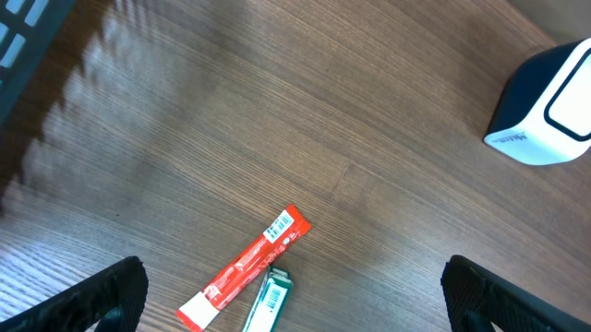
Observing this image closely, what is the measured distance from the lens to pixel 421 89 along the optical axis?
1.164 ft

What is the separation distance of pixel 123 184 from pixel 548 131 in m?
0.44

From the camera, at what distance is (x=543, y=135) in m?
0.32

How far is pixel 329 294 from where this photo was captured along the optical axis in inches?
13.01

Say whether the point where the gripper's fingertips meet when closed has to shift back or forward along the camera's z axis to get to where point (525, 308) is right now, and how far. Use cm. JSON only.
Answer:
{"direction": "back", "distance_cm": 3.2}

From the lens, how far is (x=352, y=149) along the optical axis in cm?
33.6

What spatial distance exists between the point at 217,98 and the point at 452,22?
0.30 m

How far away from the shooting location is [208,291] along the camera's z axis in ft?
0.98

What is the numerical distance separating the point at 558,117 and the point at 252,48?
1.078ft

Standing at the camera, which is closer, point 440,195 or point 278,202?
point 278,202

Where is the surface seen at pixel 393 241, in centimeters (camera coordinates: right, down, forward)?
(11.3, 8.6, 34.7)

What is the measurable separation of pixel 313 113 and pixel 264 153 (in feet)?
0.23

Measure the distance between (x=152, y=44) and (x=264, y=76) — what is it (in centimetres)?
11.2

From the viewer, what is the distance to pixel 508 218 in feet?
1.26

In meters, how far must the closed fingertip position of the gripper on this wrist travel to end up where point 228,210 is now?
0.22

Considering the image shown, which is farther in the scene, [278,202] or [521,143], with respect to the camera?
[521,143]

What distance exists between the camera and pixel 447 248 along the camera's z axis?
0.36m

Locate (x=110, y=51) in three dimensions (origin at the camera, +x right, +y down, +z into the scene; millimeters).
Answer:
(-177, -110, 283)

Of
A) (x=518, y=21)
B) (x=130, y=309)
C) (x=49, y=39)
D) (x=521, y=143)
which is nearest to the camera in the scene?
(x=130, y=309)

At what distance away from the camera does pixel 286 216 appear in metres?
0.32

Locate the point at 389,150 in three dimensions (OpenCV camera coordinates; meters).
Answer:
(0.107, -0.019, 0.346)

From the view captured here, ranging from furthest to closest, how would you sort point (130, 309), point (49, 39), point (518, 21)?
1. point (518, 21)
2. point (49, 39)
3. point (130, 309)

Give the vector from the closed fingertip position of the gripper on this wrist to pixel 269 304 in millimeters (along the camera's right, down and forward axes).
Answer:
(-24, 96, 185)

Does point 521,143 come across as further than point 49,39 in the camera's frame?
Yes

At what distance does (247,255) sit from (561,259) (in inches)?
16.61

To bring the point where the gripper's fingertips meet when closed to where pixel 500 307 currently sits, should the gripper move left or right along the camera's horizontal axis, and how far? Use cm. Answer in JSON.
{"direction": "right", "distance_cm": 4.9}

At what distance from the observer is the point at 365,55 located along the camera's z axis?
0.34 m
